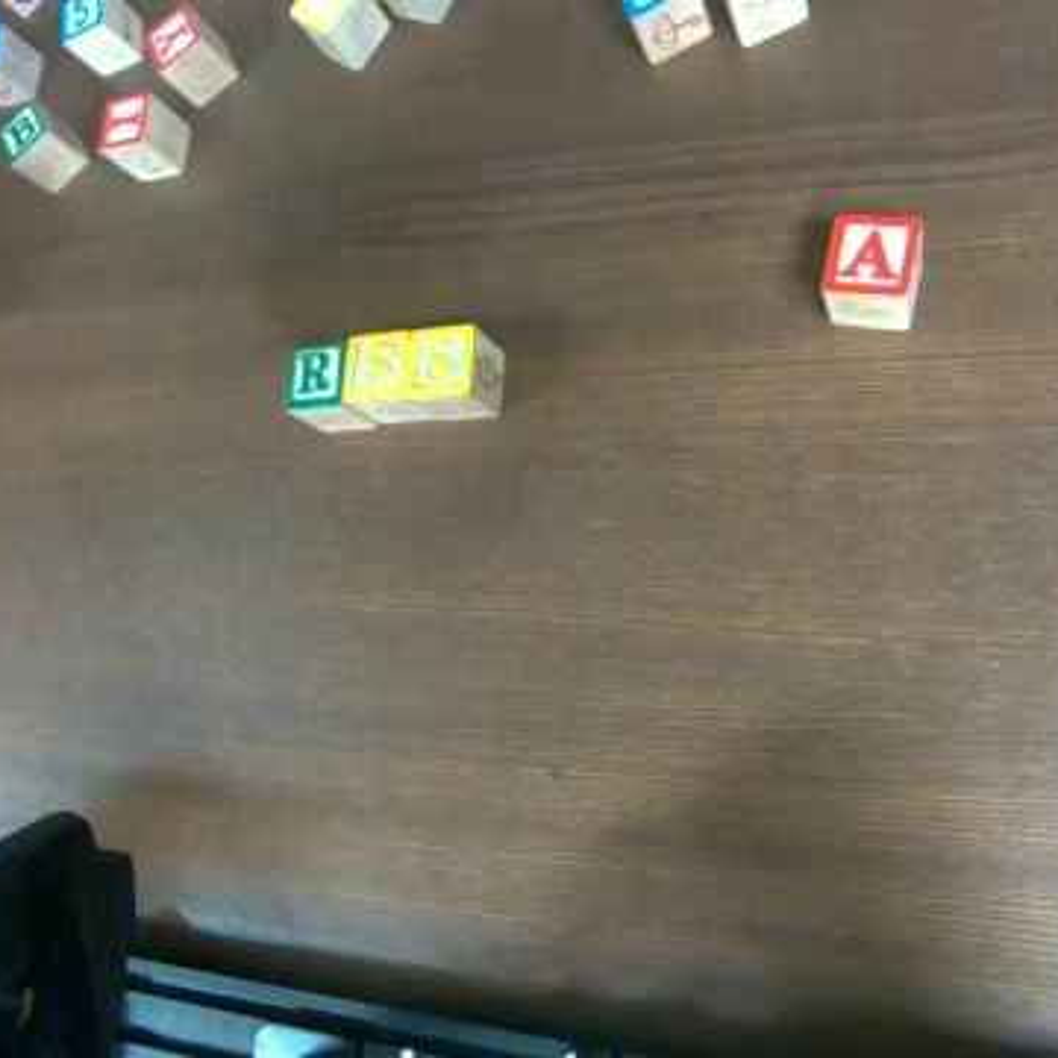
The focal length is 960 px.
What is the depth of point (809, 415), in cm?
36.7
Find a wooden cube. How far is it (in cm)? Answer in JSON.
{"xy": [42, 148], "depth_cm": 52.3}
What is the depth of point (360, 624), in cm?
41.8
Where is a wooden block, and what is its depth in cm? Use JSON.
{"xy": [874, 268], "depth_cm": 33.8}
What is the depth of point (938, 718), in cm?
32.8
